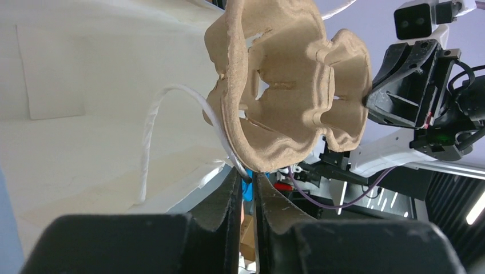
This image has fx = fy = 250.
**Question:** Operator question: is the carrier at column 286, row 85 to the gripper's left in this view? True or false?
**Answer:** False

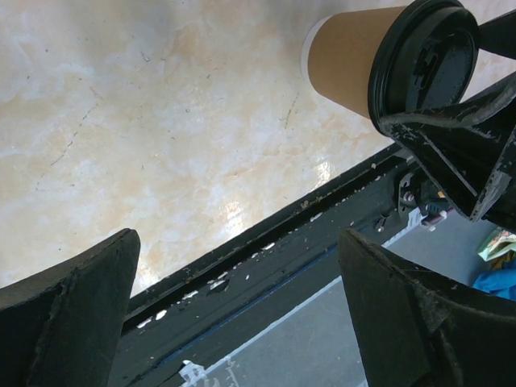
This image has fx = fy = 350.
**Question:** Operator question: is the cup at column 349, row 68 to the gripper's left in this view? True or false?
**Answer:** False

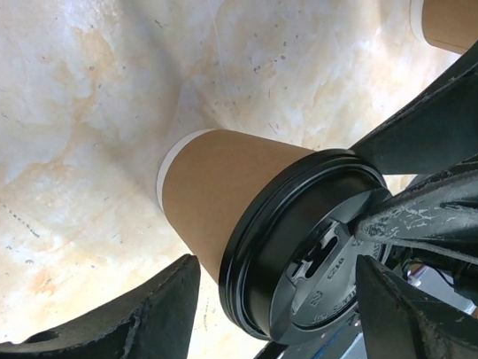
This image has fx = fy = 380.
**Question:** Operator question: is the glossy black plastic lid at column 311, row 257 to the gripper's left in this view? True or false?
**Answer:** False

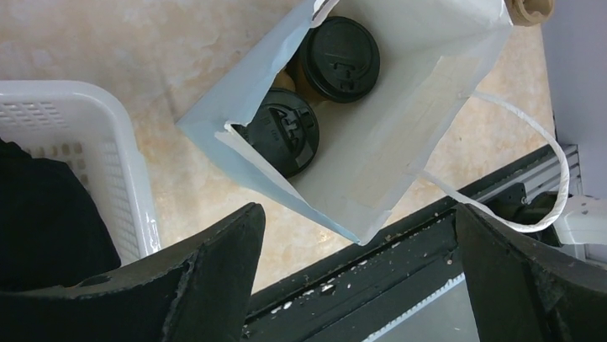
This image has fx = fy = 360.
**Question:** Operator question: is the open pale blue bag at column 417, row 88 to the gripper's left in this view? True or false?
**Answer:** False

